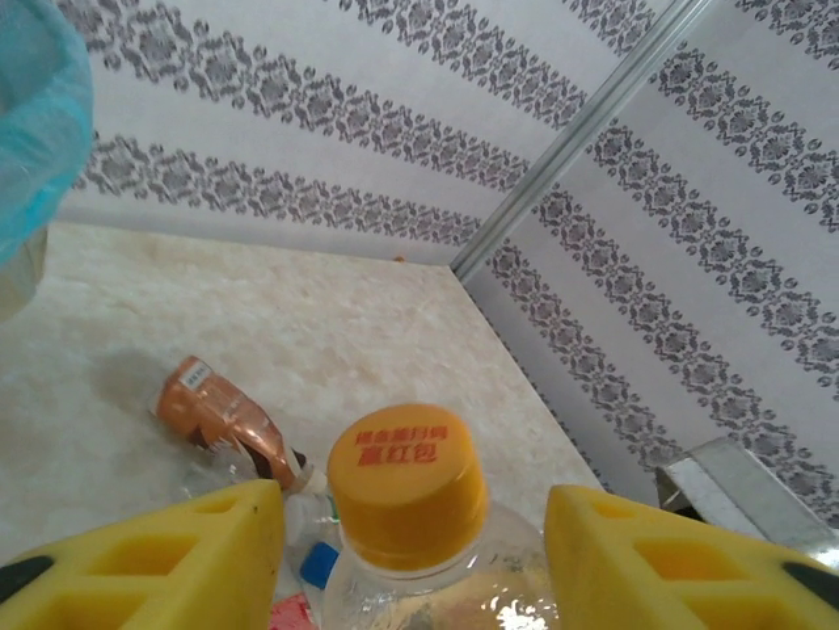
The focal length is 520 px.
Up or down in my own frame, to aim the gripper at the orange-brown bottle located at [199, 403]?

down

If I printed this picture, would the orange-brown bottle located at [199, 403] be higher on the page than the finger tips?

yes

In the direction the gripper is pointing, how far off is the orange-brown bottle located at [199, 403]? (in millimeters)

264

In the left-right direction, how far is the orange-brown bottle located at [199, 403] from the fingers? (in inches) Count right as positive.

-6.7

